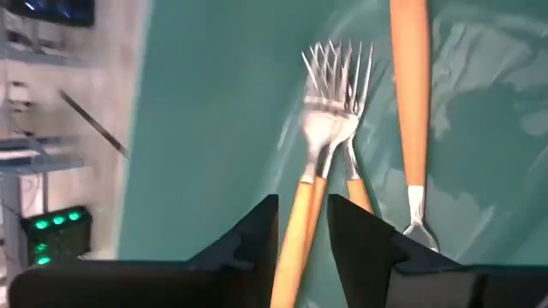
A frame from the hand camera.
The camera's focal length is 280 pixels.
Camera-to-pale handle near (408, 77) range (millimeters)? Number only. 161
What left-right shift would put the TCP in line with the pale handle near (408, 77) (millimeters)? right: 66
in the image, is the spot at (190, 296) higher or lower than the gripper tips lower
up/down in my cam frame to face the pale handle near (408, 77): up
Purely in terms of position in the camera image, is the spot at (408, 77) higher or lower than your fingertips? higher
